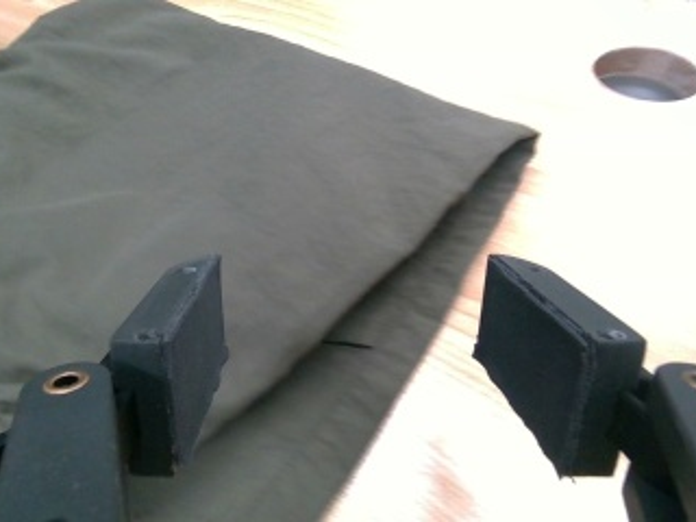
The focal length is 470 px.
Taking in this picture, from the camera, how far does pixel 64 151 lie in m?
0.219

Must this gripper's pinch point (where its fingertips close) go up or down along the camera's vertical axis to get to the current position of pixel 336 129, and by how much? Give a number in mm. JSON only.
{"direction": "up", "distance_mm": 65}

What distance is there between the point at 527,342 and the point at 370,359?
86mm

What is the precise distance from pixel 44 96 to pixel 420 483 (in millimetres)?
253

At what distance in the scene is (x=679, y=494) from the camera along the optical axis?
5.5cm

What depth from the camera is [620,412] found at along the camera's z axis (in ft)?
0.225

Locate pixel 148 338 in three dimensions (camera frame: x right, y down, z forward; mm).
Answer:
(-27, 11, 63)

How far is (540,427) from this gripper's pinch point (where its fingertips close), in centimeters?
5.0

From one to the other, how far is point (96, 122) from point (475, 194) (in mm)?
187

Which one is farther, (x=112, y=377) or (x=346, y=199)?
(x=346, y=199)

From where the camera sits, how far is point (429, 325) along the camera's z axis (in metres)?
0.170

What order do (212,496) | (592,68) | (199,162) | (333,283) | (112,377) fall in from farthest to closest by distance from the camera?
(592,68), (199,162), (333,283), (212,496), (112,377)

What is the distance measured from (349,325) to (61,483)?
0.128 meters

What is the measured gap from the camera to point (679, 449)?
56 mm

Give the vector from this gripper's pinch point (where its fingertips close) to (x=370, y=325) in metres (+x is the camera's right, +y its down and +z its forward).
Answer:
(0.007, 0.016, 0.056)

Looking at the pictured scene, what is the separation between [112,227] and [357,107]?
0.120m

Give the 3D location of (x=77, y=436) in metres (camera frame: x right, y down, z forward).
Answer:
(-0.030, 0.020, 0.051)

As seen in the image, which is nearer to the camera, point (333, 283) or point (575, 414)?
point (575, 414)

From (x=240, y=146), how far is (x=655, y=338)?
0.175 metres

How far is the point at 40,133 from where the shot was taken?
0.224 meters

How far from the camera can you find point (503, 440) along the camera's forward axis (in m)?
0.147

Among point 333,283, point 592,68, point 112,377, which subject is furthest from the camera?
point 592,68

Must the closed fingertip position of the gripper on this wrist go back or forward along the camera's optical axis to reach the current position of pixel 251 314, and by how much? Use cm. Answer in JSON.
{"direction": "forward", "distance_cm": 4.4}

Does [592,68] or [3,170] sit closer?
[3,170]

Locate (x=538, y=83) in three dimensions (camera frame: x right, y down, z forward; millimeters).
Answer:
(99, -93, 253)

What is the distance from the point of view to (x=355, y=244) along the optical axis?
0.173 meters

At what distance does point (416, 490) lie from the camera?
14.0cm
